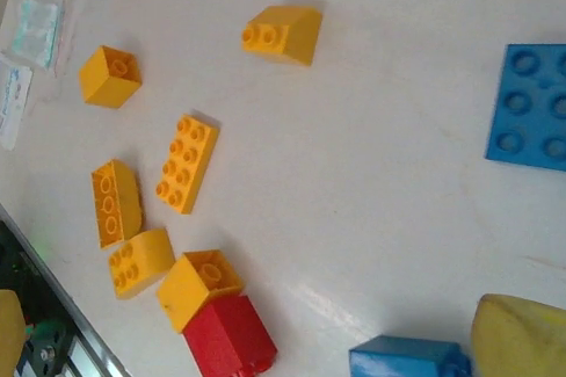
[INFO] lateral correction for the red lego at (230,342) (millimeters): 8 to the left
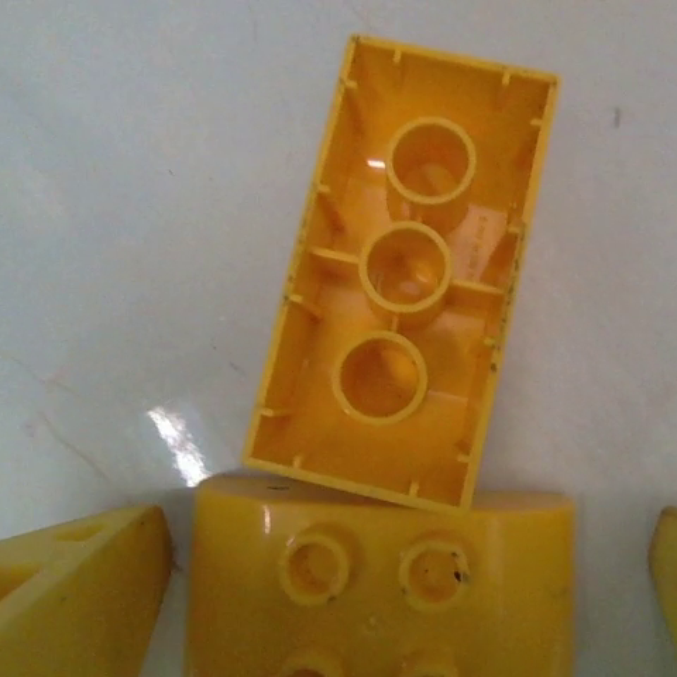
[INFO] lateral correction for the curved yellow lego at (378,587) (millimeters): 5 to the left
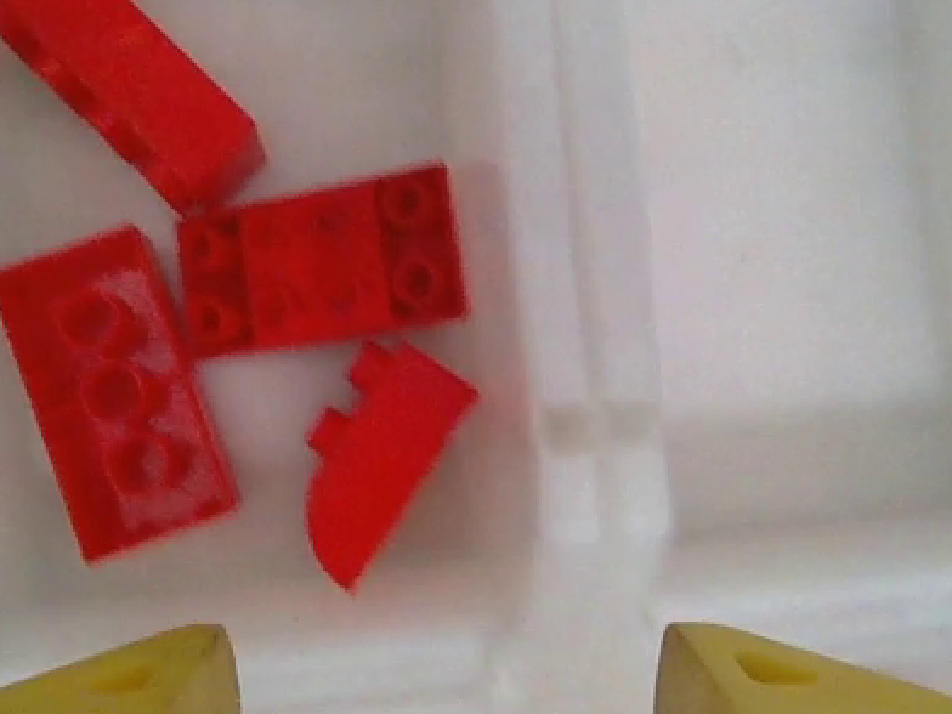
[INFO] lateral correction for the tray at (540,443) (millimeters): 15 to the right
